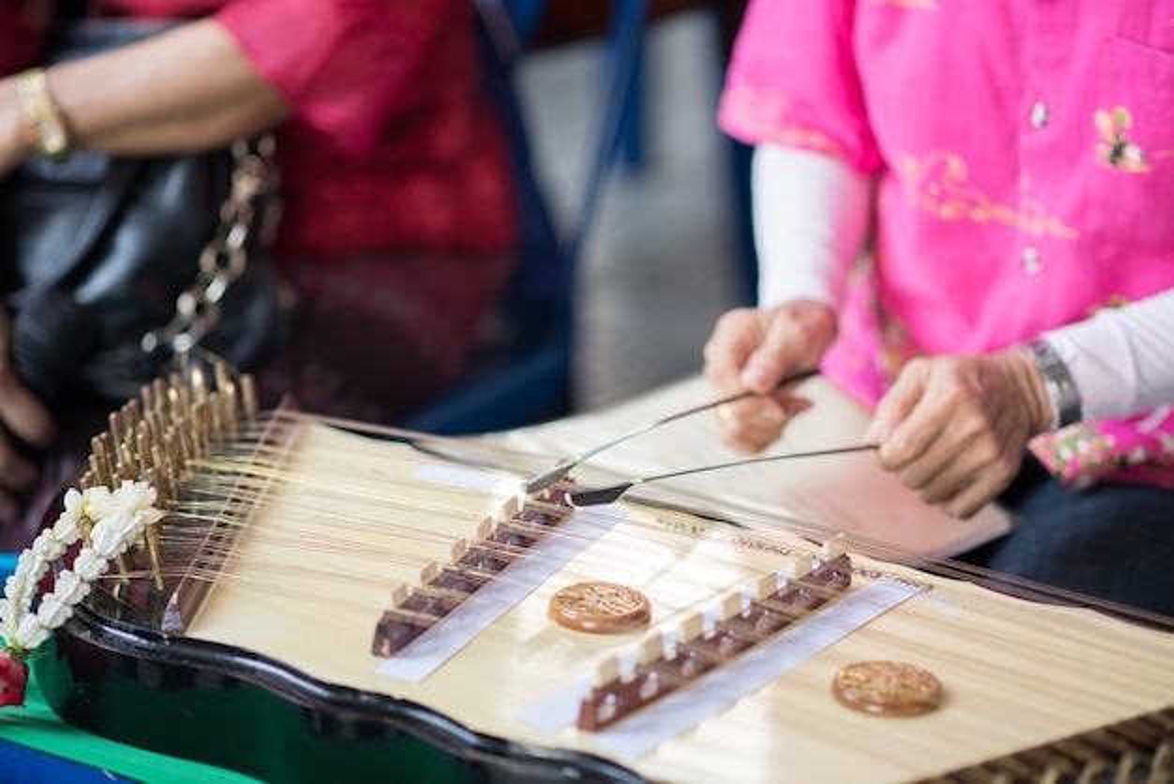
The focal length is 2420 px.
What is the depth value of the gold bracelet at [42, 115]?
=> Its depth is about 62.7 inches.
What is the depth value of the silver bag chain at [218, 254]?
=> Its depth is about 63.7 inches.
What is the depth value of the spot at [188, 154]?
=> Its depth is about 64.2 inches.
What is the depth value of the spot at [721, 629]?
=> Its depth is about 44.1 inches.
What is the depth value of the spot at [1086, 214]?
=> Its depth is about 52.8 inches.
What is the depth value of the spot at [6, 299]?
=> Its depth is about 62.4 inches.
